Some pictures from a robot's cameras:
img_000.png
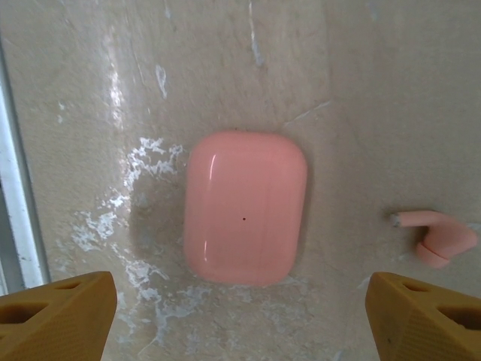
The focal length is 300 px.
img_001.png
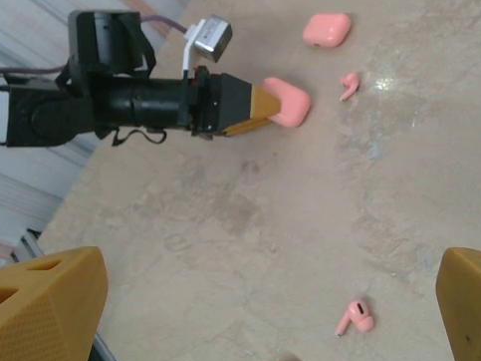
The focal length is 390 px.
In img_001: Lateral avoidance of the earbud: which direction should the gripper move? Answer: left
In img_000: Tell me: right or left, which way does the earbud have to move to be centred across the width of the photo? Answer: left
